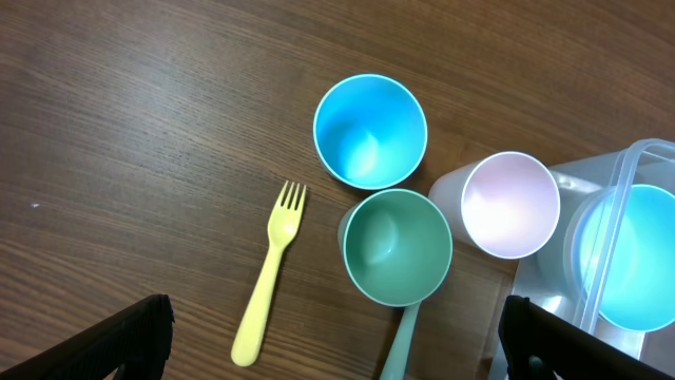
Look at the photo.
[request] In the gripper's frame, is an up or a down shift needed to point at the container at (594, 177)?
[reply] Down.
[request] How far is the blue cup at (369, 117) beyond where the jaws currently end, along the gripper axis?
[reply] 8.4 inches.
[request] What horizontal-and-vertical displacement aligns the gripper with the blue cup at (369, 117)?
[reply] Right by 1.0 inches, then up by 0.0 inches.
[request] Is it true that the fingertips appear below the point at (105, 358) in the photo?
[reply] No.
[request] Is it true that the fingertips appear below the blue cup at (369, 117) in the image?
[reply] Yes.
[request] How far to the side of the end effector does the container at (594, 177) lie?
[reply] Right by 8.0 inches.
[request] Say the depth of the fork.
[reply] 11.7 inches.
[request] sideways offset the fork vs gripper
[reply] Left by 1.7 inches.
